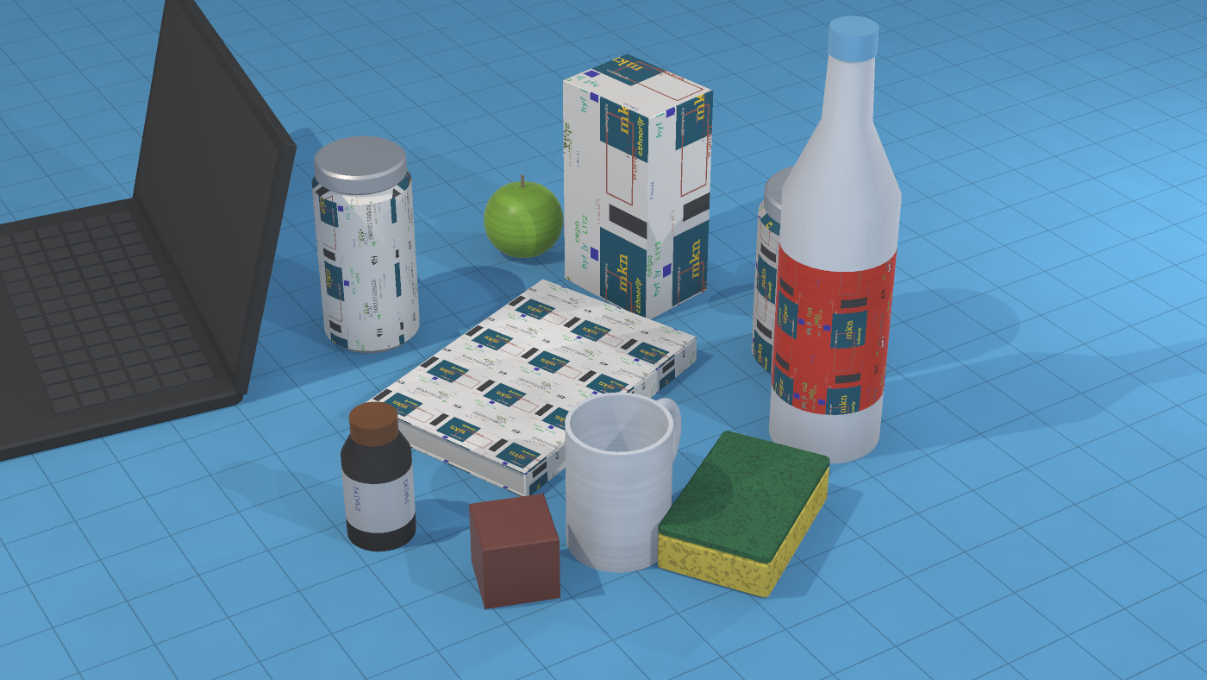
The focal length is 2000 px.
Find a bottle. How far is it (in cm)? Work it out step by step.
Location: (836, 266)
Edge pixels: (779, 236), (897, 243)
Size in the image = √((897 − 779)² + (243 − 236)²) = 118 px
True size ≈ 7.5 cm
Depth = focal length × true size ÷ size in the image = 2000 × 7.5 ÷ 118 = 127.1 cm
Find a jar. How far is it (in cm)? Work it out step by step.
Location: (365, 243)
Edge pixels: (357, 137), (376, 352)
Size in the image = √((376 − 357)² + (352 − 137)²) = 216 px
True size ≈ 15.6 cm
Depth = focal length × true size ÷ size in the image = 2000 × 15.6 ÷ 216 = 144.4 cm
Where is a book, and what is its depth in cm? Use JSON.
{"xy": [530, 382], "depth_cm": 139.1}
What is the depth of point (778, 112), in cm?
179.1
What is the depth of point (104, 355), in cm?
143.3
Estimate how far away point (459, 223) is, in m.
1.622
